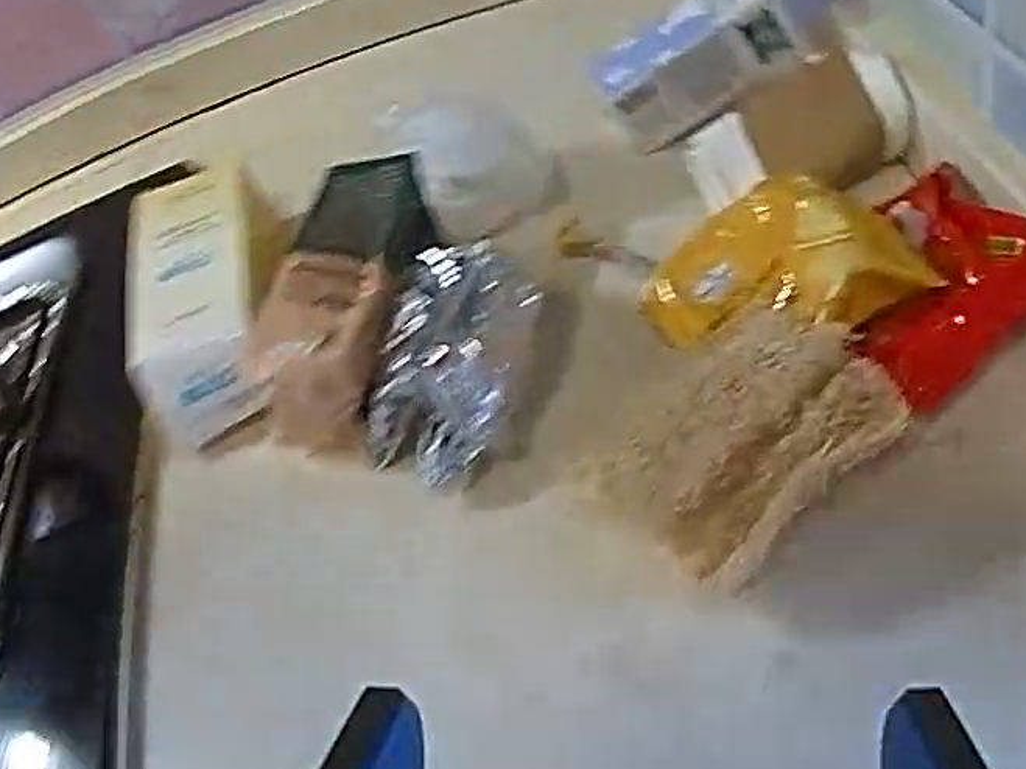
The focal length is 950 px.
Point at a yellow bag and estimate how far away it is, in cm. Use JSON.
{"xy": [782, 266], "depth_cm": 28.4}
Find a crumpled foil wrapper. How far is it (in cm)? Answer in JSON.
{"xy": [455, 368], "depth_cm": 27.6}
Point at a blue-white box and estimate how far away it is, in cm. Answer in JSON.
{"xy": [696, 64], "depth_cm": 36.7}
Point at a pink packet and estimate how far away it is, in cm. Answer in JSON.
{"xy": [323, 344], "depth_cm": 28.5}
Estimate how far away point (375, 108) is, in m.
0.464
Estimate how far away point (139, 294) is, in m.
0.330
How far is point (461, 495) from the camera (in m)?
0.297
